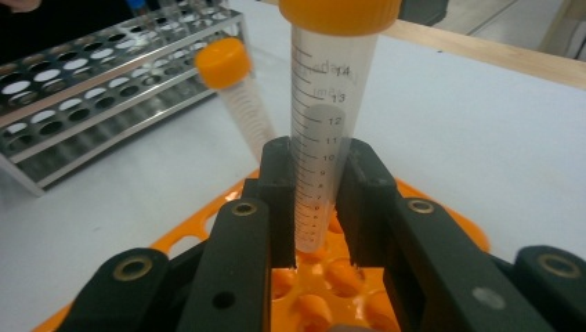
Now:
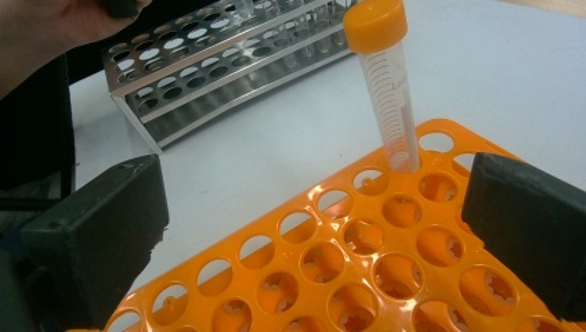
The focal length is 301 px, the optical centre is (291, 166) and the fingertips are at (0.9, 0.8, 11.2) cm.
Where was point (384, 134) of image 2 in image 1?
[257, 155]
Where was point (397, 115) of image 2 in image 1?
[263, 138]
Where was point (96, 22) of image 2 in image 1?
out of view
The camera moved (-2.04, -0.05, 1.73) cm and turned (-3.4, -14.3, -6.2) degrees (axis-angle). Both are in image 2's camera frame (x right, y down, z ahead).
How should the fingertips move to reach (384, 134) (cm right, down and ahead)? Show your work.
Same point in image 1: (257, 155)
Lens distortion: small
With the camera's turn undone = (257, 155) rotated by (3.4, 14.3, 6.2) degrees = (335, 137)
Parallax in x = 335 − 384 = -49 px
Pixels from centre = 335 − 291 = 44 px
Depth = (focal length × move right − pixels from centre × move ahead) / parallax = (301 × (-2.04) − 44 × 1.73) / (-49) = (-614.04 − 76.12) / (-49) = -690.16 / (-49) = 14.1 cm
Right of the camera = (x − centre x) × depth / focal length = (384 − 291) × 14.1 / 301 = 4.4 cm
Down from the camera = (y − centre y) × depth / focal length = (134 − 166) × 14.1 / 301 = -1.5 cm
Offset = (right, down, depth) − fingertips = (4.4, -1.5, 14.1) − (0.9, 0.8, 11.2) = (3.5, -2.3, 2.9) cm
Is that point where the fingertips would close? no
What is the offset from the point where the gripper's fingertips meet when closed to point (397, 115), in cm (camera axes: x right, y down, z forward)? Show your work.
Same point in image 1: (263, 138)
Lens distortion: small
With the camera's turn undone = (263, 138) rotated by (3.4, 14.3, 6.2) degrees = (343, 121)
Parallax in x = 343 − 397 = -54 px
Pixels from centre = 343 − 291 = 52 px
Depth = (focal length × move right − pixels from centre × move ahead) / parallax = (301 × (-2.04) − 52 × 1.73) / (-54) = (-614.04 − 89.96) / (-54) = -704 / (-54) = 13.0 cm
Right of the camera = (x − centre x) × depth / focal length = (397 − 291) × 13.0 / 301 = 4.6 cm
Down from the camera = (y − centre y) × depth / focal length = (115 − 166) × 13.0 / 301 = -2.2 cm
Offset = (right, down, depth) − fingertips = (4.6, -2.2, 13.0) − (0.9, 0.8, 11.2) = (3.7, -3.0, 1.8) cm
Is that point where the fingertips would close? no
